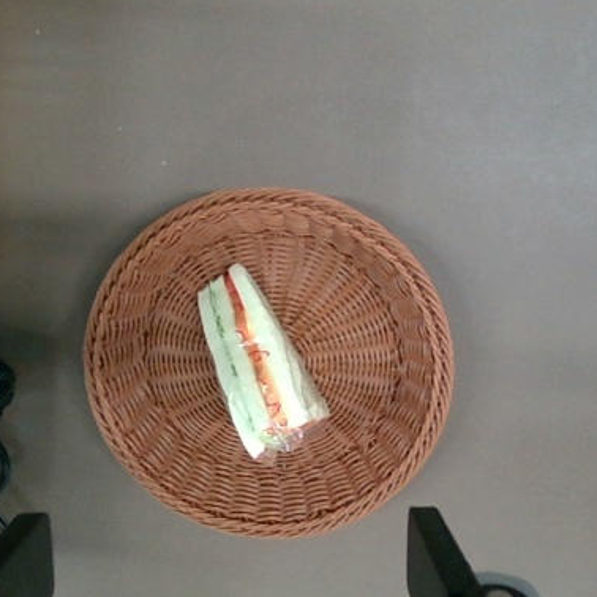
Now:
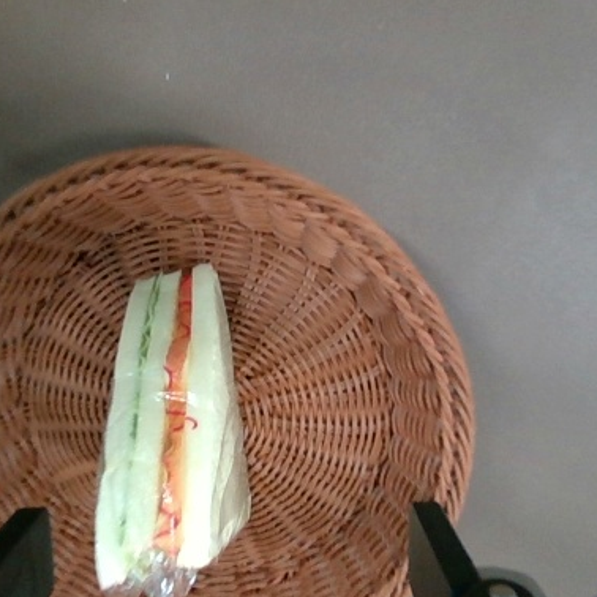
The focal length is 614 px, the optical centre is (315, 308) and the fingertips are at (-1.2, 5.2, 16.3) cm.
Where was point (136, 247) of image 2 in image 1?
[189, 273]
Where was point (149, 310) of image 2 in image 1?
[213, 305]
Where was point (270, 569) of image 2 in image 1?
[359, 445]
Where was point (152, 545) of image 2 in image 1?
[271, 423]
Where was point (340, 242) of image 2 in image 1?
[307, 215]
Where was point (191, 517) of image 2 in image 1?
[286, 400]
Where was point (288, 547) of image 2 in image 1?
[363, 425]
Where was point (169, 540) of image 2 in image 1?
[279, 417]
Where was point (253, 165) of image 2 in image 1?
[237, 192]
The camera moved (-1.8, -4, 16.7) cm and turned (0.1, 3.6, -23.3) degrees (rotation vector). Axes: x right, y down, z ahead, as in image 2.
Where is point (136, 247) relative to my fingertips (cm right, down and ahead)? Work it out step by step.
Same point in image 1: (189, 273)
Lens distortion: small
With the camera's turn undone = (189, 273) rotated by (-0.1, -3.6, 23.3) degrees = (174, 218)
Disparity in x = 174 - 136 = 38 px
Pixels from centre = 174 - 315 = -141 px
Depth = (focal length * move right - pixels from centre * move ahead) / disparity = (614 * (-1.8) - (-141) * 16.7) / 38 = (-1105.2 - (-2354.7)) / 38 = 1249.5 / 38 = 32.9 cm
Right of the camera = (x - centre x) * depth / focal length = (136 - 315) * 32.9 / 614 = -9.6 cm
Down from the camera = (y - centre y) * depth / focal length = (247 - 308) * 32.9 / 614 = -3.3 cm
From the fingertips = (right, down, depth) - fingertips = (-9.6, -3.3, 32.9) - (-1.2, 5.2, 16.3) = (-8.4, -8.5, 16.6) cm
Is that point where the fingertips would close? no
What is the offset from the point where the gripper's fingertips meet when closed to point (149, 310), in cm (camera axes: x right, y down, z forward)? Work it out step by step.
Same point in image 1: (213, 305)
Lens distortion: small
With the camera's turn undone = (213, 305) rotated by (-0.1, -3.6, 23.3) degrees = (183, 258)
Disparity in y = 258 - 310 = -52 px
Pixels from centre = 258 - 308 = -50 px
Depth = (focal length * move down - pixels from centre * move ahead) / disparity = (614 * (-4) - (-50) * 16.7) / (-52) = (-2456 - (-835)) / (-52) = -1621 / (-52) = 31.2 cm
Right of the camera = (x - centre x) * depth / focal length = (149 - 315) * 31.2 / 614 = -8.4 cm
Down from the camera = (y - centre y) * depth / focal length = (310 - 308) * 31.2 / 614 = 0.1 cm
From the fingertips = (right, down, depth) - fingertips = (-8.4, 0.1, 31.2) - (-1.2, 5.2, 16.3) = (-7.2, -5.1, 14.9) cm
Is that point where the fingertips would close? no
